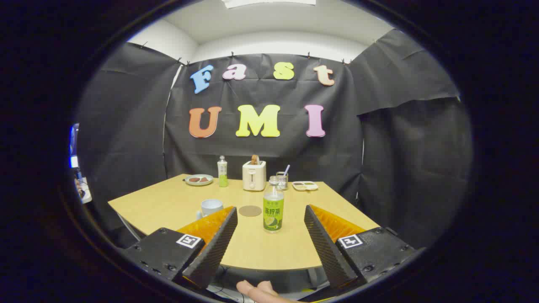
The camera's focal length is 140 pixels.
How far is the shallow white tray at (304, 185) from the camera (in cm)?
89.9
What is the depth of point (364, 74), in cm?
79.5
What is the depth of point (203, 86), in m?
1.005
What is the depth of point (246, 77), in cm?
103.2
